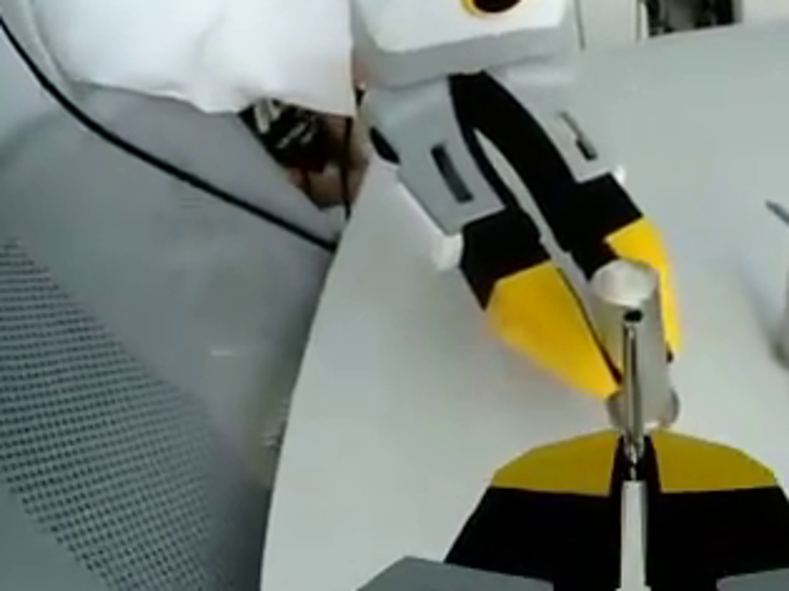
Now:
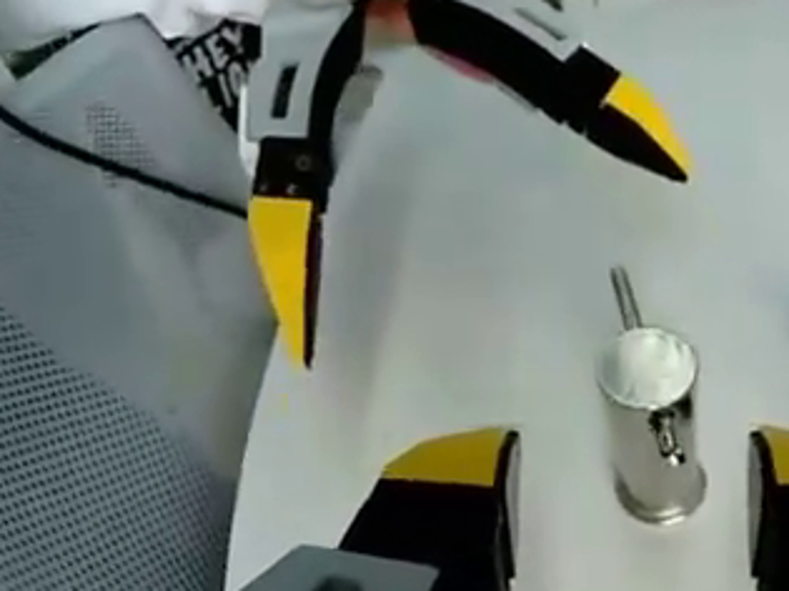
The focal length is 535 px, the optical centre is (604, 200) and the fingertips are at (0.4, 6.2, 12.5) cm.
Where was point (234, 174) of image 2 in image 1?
[276, 189]
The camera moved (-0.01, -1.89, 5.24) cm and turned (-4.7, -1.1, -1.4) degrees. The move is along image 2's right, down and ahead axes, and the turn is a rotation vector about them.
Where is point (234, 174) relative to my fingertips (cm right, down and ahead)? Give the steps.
In image 1: (276, 189)
Lens distortion: too large to triangulate
Estimated depth ≈ 23.9 cm
Right of the camera ≈ -20.1 cm
Down from the camera ≈ -1.4 cm
From the fingertips = (right, down, depth) - fingertips = (-20.1, -1.4, 23.9) - (0.4, 6.2, 12.5) = (-20.5, -7.6, 11.4) cm
Between the fingers? no
